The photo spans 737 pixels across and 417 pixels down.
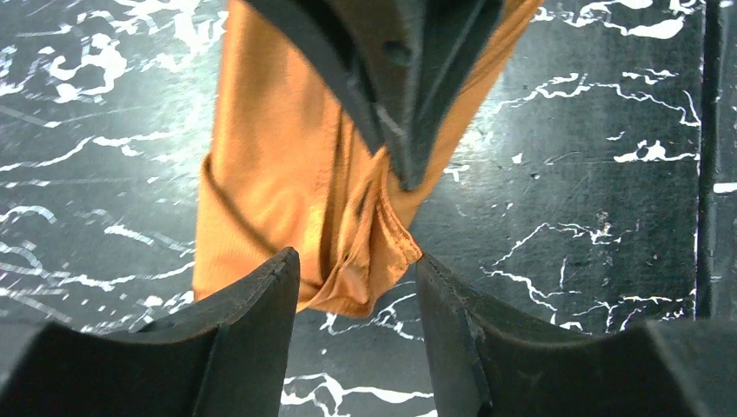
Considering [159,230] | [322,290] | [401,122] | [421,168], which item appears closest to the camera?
[401,122]

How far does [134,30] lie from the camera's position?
20.0 centimetres

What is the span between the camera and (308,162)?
19.4cm

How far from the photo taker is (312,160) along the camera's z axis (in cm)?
19.4

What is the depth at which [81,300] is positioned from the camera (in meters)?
0.21

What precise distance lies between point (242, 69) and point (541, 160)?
0.16m

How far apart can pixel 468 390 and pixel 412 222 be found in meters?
0.13

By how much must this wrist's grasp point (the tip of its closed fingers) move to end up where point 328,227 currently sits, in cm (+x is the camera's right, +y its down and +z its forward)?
(-1.4, -1.0, 3.9)

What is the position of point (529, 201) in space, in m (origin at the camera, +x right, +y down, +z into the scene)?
(0.091, -0.005, 0.203)

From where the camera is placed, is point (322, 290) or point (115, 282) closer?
point (322, 290)

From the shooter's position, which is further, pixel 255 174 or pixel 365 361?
pixel 365 361

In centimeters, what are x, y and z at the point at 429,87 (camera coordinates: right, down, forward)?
(2.3, -4.3, 12.9)

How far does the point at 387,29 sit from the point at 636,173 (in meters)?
0.18

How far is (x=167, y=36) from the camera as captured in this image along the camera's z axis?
200mm

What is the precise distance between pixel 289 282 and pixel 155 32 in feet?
0.54

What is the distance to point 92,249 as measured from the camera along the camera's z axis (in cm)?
21.2

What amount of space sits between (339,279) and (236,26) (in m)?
0.14

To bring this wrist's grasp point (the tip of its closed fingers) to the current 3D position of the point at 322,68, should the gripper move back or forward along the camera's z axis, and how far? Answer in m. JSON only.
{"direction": "back", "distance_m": 0.029}

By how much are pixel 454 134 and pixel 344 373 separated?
5.75 inches

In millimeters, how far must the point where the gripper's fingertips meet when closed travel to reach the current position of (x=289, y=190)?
63

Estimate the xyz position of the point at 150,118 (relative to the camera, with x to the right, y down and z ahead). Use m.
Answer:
(-0.116, -0.051, 0.204)

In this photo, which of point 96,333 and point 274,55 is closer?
point 274,55

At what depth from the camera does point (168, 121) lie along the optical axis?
204mm

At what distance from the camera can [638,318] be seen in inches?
8.16

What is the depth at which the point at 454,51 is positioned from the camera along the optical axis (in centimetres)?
12.7

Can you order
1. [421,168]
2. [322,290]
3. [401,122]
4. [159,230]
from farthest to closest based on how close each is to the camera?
[159,230] → [322,290] → [421,168] → [401,122]

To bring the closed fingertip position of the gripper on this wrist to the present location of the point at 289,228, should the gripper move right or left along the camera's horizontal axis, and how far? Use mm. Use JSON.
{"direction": "left", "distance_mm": 34}
